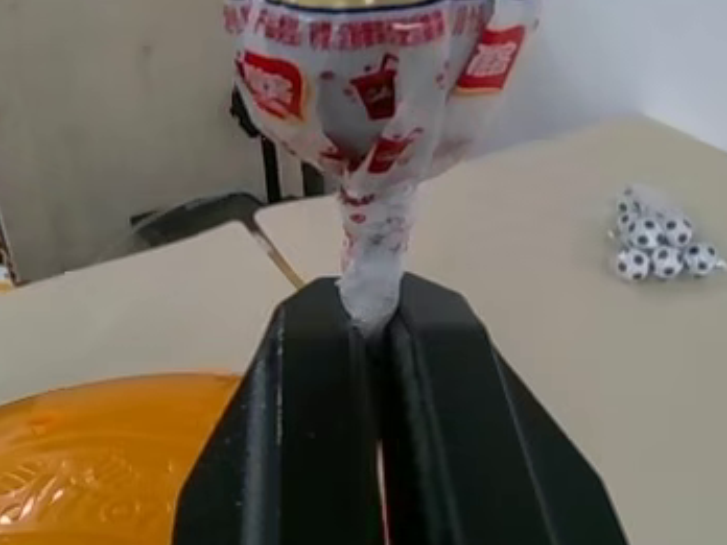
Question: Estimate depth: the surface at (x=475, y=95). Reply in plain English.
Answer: Roughly 0.084 m.

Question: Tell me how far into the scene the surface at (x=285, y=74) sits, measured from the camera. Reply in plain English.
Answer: 0.079 m from the camera.

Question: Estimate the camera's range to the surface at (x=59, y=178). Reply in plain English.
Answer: Approximately 0.940 m.

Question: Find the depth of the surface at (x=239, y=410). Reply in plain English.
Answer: Somewhere near 0.072 m.

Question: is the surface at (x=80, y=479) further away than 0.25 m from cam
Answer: no

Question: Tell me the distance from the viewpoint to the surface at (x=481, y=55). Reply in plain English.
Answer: Roughly 0.082 m.

